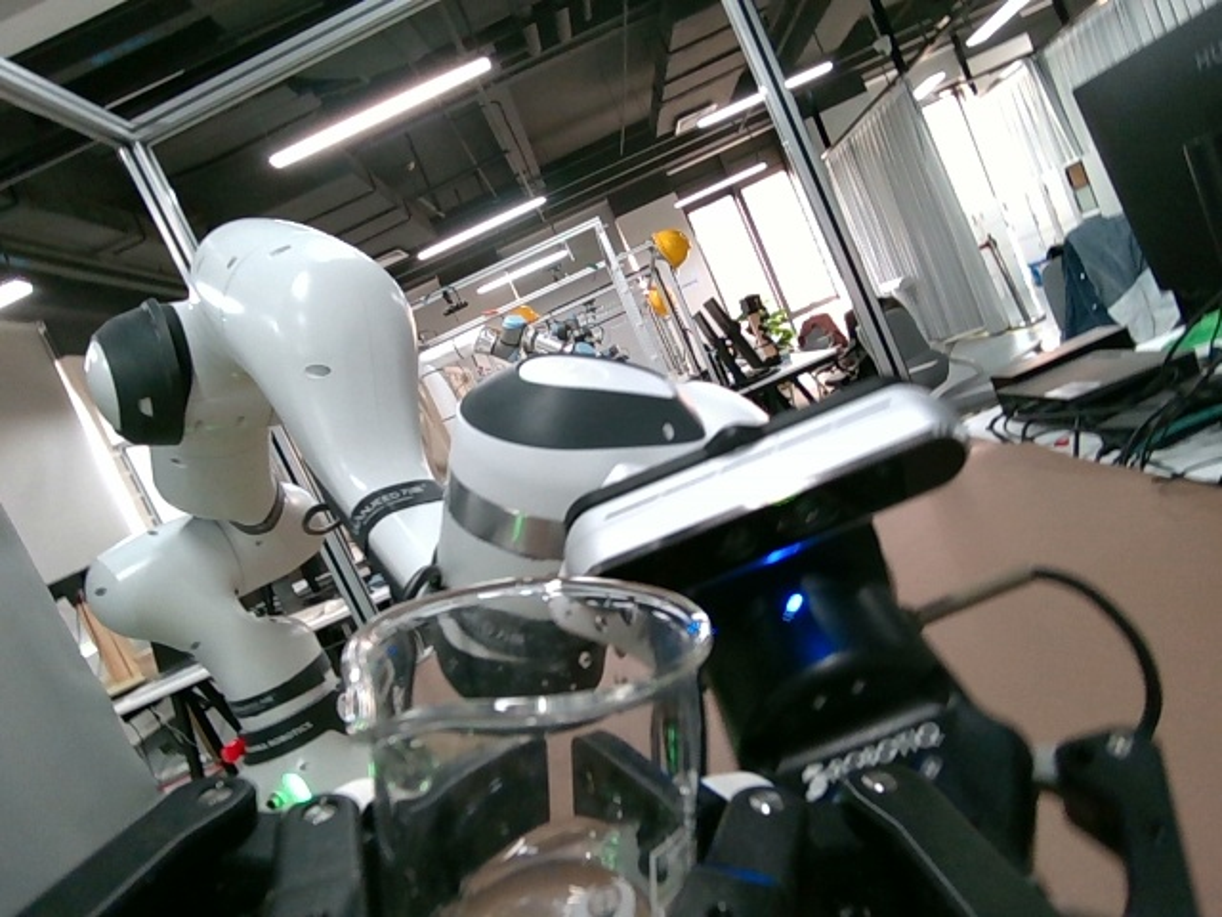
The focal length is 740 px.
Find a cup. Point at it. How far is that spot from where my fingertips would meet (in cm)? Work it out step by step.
Where the fingertips would meet: pixel (566, 730), depth ~ 16.4 cm
Cup: pixel (524, 707), depth ~ 9.3 cm
Forward = object depth - fingertip depth = 9.3 - 16.4 = -7.1 cm
Right of the fingertips ~ -0.1 cm
Down from the fingertips ~ -2.9 cm
Distance = sqrt(forward**2 + right**2 + down**2) = sqrt((-7.1)**2 + (-0.1)**2 + (-2.9)**2) = 7.7 cm
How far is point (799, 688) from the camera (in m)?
0.191
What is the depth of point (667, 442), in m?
0.268
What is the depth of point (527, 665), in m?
0.132
